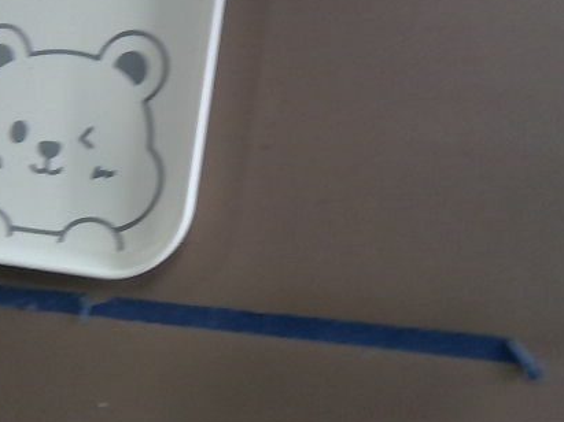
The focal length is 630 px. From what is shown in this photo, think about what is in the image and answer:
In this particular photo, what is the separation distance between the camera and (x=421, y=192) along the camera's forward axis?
0.276 meters

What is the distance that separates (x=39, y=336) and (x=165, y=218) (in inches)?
3.13

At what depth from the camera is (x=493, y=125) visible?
27.6 cm

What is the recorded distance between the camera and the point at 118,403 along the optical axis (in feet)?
0.914

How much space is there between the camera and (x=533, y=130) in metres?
0.274

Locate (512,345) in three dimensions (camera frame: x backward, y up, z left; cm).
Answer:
(-26.9, -5.6, -9.5)

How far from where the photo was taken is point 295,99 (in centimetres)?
28.4

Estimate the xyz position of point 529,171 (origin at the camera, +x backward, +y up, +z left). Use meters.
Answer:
(-0.273, 0.016, -0.104)

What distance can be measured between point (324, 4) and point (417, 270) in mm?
125

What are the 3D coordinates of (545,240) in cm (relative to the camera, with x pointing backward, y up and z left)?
(-27.1, -1.2, -10.9)

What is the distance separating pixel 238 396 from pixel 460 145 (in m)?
0.145

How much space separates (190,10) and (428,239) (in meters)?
0.148

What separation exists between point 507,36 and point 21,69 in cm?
22.1

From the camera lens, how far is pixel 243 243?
0.918ft

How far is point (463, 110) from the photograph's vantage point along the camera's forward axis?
277mm

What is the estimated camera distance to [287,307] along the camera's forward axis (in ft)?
0.908

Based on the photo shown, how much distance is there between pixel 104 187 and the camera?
286 mm
